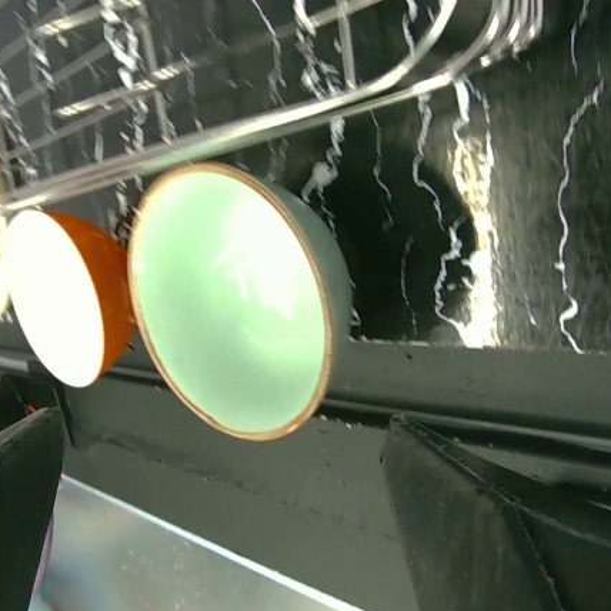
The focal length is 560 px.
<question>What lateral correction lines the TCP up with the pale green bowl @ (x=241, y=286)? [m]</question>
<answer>Right: 0.011 meters.</answer>
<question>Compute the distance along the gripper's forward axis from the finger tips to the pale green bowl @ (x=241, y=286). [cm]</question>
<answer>12.1 centimeters.</answer>
